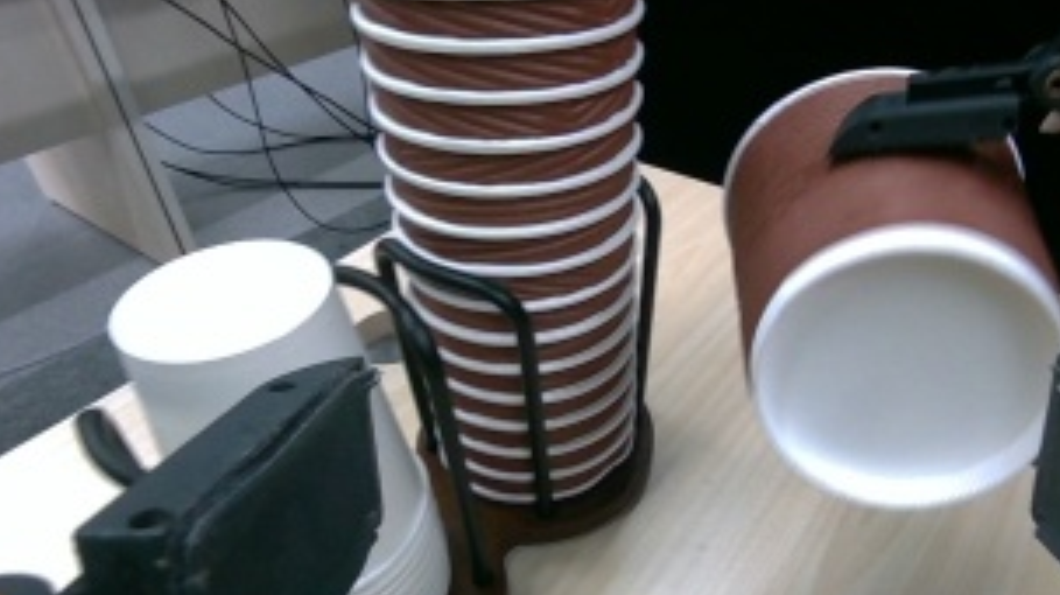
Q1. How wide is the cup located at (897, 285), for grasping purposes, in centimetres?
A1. 6.0

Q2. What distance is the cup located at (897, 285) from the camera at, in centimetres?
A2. 14.3

